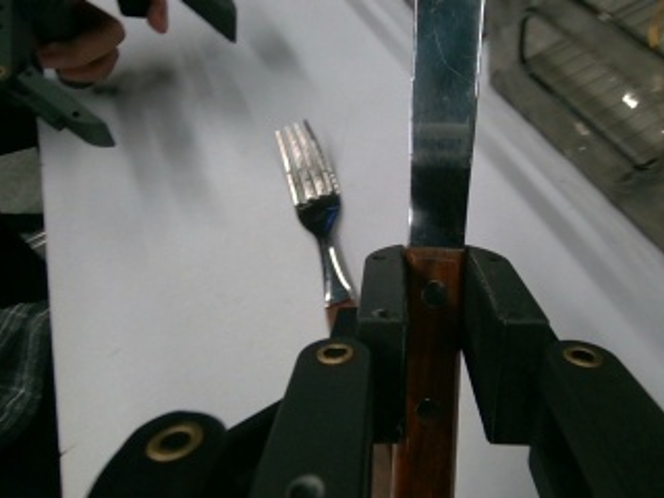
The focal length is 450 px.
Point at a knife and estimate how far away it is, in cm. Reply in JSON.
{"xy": [447, 46], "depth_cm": 8.4}
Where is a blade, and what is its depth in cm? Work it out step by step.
Pixel: (434, 94)
Edges: (411, 122), (473, 124)
Size in the image = √((473 - 411)² + (124 - 122)²) = 62 px
Physical size ≈ 1.2 cm
Depth = focal length · physical size / size in the image = 450 · 1.2 / 62 = 8.7 cm
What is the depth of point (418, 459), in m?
0.090
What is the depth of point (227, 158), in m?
0.266
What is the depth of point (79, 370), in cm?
21.4
